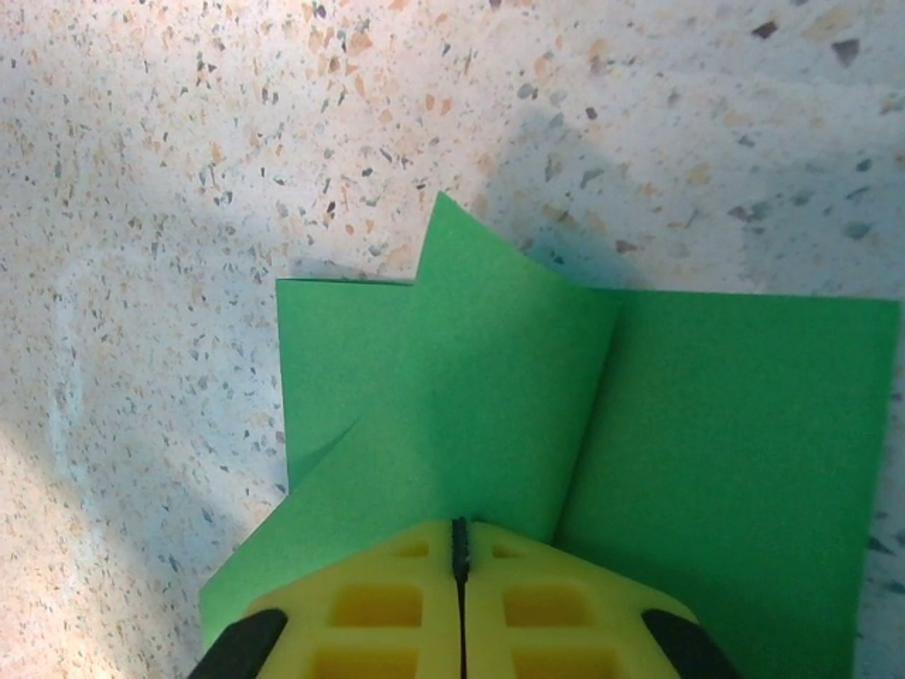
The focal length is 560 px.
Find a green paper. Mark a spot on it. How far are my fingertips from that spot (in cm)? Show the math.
Where the fingertips would meet: at (462, 550), depth ≈ 9.3 cm
Green paper: at (439, 395), depth ≈ 8.9 cm
Ahead = object depth - fingertip depth = 8.9 - 9.3 = -0.4 cm
Right of the fingertips ≈ -0.4 cm
Down from the fingertips ≈ -2.7 cm
Distance = √(ahead² + right² + down²) = √((-0.4)² + (-0.4)² + (-2.7)²) = 2.8 cm
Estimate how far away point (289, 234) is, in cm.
10.9
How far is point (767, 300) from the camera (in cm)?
6.4
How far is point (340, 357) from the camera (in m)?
0.10
